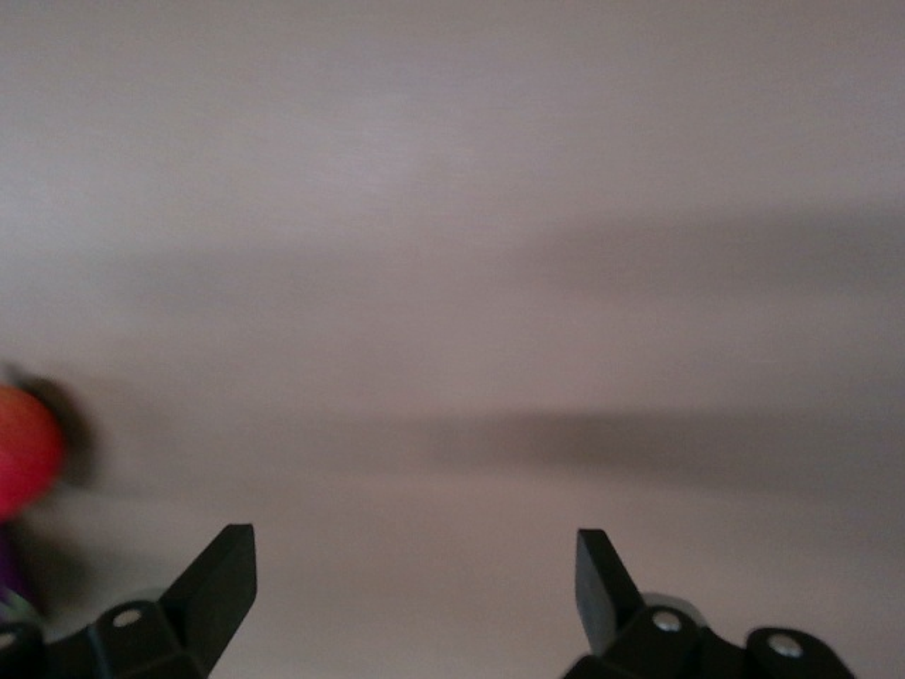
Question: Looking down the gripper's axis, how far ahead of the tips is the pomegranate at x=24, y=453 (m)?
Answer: 0.130 m

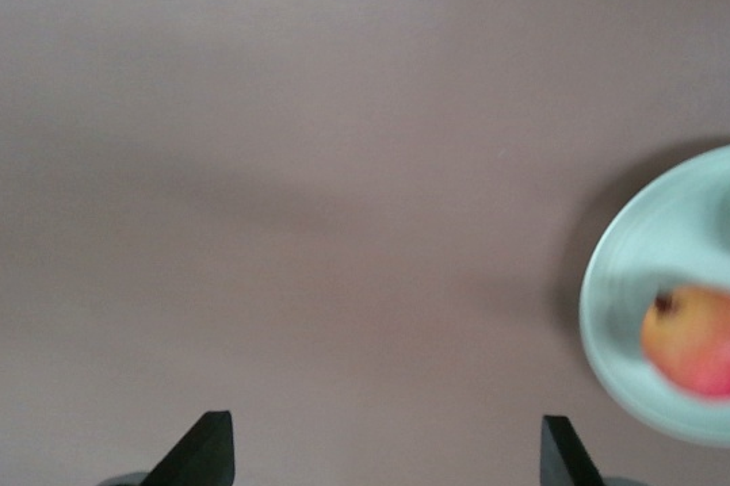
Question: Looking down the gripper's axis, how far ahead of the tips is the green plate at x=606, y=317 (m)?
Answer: 0.229 m

